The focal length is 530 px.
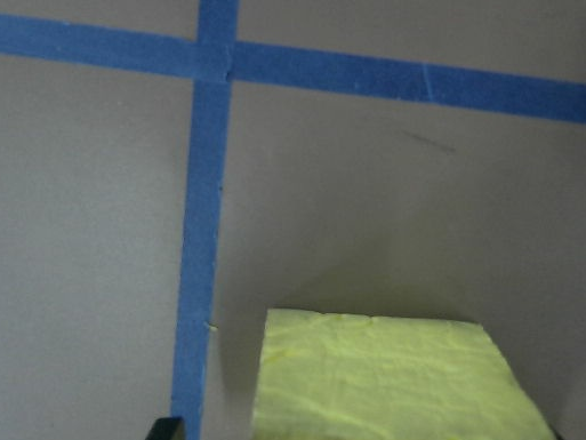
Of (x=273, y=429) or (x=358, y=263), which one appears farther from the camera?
(x=358, y=263)

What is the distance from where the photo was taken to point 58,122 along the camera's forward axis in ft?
0.480

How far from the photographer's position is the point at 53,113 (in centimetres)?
14.6

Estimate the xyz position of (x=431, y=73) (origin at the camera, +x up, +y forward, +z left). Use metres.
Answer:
(0.038, 0.137, -0.036)

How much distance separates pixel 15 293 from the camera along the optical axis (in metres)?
0.160

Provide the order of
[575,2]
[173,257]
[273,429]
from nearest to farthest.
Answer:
[273,429]
[575,2]
[173,257]

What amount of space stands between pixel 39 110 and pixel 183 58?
43 mm

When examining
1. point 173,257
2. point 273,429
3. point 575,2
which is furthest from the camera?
point 173,257

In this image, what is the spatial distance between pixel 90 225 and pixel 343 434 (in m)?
0.093

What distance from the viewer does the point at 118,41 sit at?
140 millimetres

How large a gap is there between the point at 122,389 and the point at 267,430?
79 millimetres

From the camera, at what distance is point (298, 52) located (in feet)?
0.453

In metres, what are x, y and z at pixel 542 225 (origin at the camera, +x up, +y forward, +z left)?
(-0.002, 0.145, -0.069)

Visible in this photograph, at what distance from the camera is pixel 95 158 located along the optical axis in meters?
0.148

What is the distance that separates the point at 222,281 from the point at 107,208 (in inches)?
1.52

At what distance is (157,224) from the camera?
152mm

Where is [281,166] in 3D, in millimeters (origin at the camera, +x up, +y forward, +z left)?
(15, 146, 3)

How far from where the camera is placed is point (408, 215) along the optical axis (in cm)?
14.7

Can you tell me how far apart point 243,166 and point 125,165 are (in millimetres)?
33

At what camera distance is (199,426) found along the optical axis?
168 millimetres

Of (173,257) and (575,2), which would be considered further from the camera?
(173,257)

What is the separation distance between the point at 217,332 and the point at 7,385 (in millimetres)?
71
